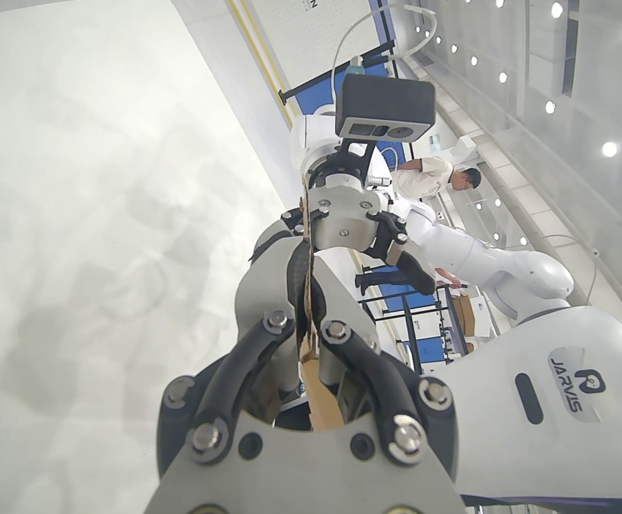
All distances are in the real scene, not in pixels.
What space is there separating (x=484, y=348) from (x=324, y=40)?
2832 millimetres

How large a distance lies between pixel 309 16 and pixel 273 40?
37.7 cm

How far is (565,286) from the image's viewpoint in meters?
0.472

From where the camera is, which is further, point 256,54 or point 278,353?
point 256,54

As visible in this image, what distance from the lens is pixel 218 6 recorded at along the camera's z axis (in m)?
1.929

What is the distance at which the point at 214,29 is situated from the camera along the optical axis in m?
1.794

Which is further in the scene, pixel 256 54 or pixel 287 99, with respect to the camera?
pixel 287 99

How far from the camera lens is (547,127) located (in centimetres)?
397.4

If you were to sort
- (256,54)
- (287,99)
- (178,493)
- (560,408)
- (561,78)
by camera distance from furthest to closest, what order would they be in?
(561,78) > (287,99) > (256,54) > (560,408) > (178,493)

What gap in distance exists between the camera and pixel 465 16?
4.612 meters

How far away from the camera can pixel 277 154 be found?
7.704ft

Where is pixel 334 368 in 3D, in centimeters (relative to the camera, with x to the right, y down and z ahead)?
(0.8, 3.7, 8.6)

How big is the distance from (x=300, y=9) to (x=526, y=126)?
4433 millimetres

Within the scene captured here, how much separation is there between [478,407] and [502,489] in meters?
0.120

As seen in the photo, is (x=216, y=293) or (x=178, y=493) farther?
(x=216, y=293)

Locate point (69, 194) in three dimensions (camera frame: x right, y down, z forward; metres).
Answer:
(-0.224, -0.058, 0.232)

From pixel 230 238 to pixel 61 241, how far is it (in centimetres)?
25.5

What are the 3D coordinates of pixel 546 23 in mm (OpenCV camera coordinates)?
(3180, -3152, 3194)

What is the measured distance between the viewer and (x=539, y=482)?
1.024 ft

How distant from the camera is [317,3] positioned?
213.5 cm

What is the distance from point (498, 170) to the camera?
5060 millimetres

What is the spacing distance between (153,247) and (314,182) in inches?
8.05

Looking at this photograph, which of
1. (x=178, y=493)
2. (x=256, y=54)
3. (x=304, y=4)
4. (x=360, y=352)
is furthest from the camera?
(x=256, y=54)
